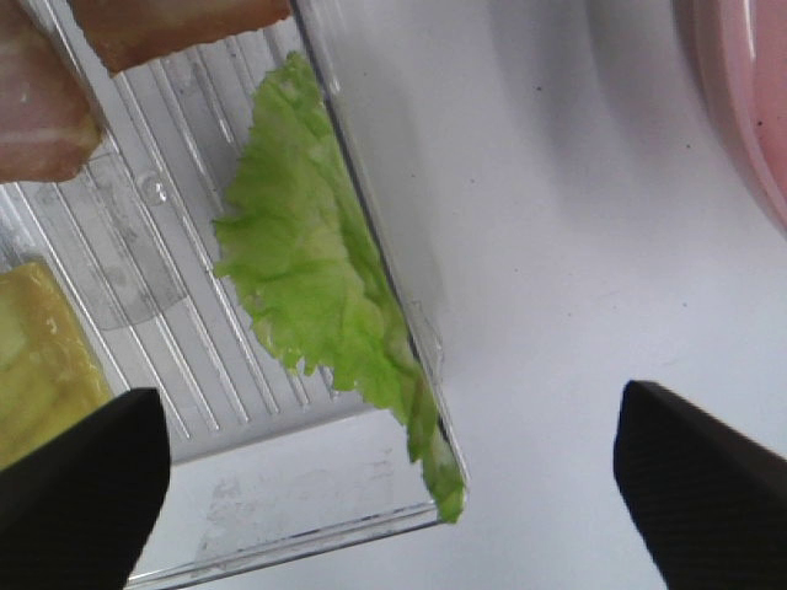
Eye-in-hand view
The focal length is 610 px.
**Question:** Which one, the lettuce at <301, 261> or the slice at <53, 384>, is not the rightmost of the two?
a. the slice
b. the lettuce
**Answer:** a. the slice

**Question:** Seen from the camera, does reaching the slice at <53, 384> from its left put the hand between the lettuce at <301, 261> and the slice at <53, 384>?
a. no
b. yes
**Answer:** a. no

